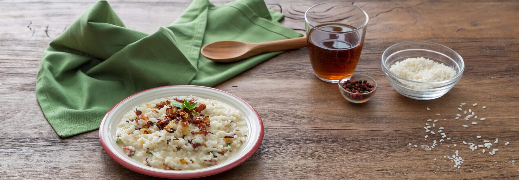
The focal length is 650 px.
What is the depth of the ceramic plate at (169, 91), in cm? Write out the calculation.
Edge pixels: (98, 131), (263, 131)
Real size across the view ≈ 22.7 cm
Size in the image = 263 − 98 = 165 px
Distance = focal length × real size / size in the image = 650 × 22.7 / 165 = 89.4 cm
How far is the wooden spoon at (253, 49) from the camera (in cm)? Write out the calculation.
Edge pixels: (200, 51), (306, 46)
Real size across the view ≈ 18.0 cm
Size in the image = √((306 − 200)² + (51 − 46)²) = 106 px
Distance = focal length × real size / size in the image = 650 × 18.0 / 106 = 110.4 cm
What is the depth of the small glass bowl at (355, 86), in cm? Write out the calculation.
Edge pixels: (338, 85), (377, 85)
Real size across the view ≈ 5.9 cm
Size in the image = 377 − 338 = 39 px
Distance = focal length × real size / size in the image = 650 × 5.9 / 39 = 98.3 cm
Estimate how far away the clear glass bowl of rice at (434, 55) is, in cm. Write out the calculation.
Edge pixels: (381, 68), (464, 68)
Real size across the view ≈ 13.0 cm
Size in the image = 464 − 381 = 83 px
Distance = focal length × real size / size in the image = 650 × 13.0 / 83 = 101.8 cm
